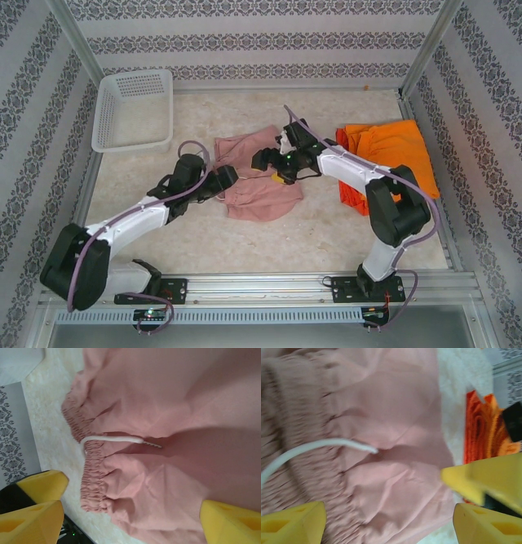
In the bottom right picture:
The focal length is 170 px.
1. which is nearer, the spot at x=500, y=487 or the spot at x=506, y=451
The spot at x=500, y=487, it seems.
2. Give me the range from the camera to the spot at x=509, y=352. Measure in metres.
Roughly 0.641 metres.
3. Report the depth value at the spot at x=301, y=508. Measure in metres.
0.081 metres from the camera.
